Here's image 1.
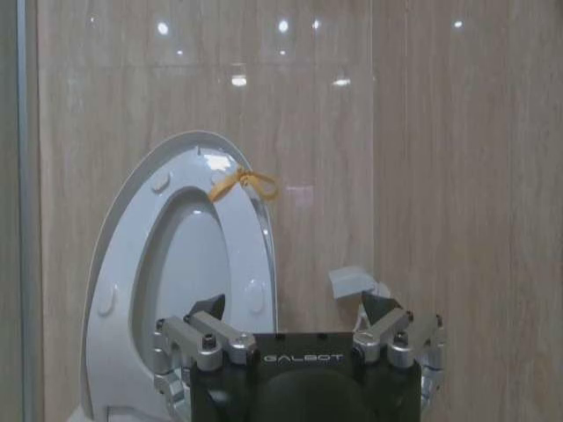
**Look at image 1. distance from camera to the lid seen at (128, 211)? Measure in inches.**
Roughly 24.6 in.

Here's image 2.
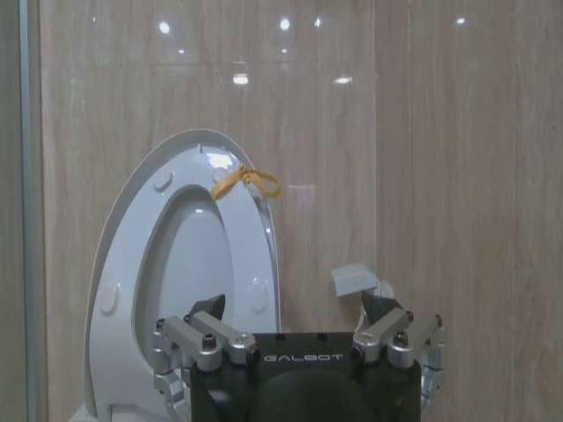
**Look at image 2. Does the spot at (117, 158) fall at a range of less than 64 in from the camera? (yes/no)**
Yes.

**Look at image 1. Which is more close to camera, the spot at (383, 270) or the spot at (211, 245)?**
The spot at (211, 245).

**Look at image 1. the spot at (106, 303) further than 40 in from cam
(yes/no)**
No.

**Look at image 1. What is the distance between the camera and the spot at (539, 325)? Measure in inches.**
Roughly 12.2 in.

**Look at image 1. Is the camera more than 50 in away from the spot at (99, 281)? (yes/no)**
No.

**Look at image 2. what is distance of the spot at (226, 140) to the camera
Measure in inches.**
Roughly 25.9 in.

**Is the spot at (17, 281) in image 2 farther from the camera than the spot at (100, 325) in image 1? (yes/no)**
Yes.

